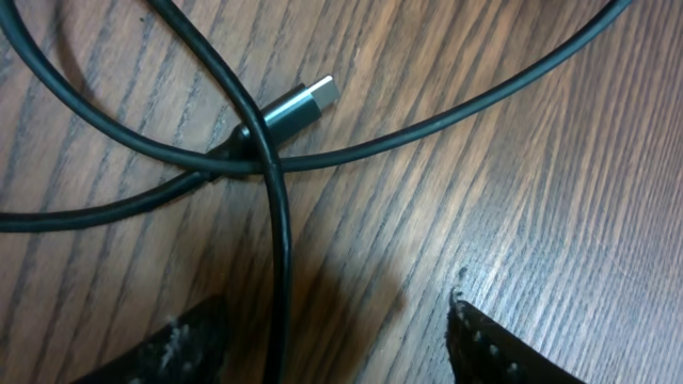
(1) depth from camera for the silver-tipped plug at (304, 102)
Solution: The camera is 93 mm from the silver-tipped plug at (304, 102).
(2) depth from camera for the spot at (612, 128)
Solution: The camera is 126 mm from the spot at (612, 128).
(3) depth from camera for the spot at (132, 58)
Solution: The camera is 94 mm from the spot at (132, 58).
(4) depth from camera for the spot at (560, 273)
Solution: The camera is 121 mm from the spot at (560, 273).
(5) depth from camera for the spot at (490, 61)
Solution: The camera is 116 mm from the spot at (490, 61).
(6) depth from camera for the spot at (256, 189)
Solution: The camera is 100 mm from the spot at (256, 189).
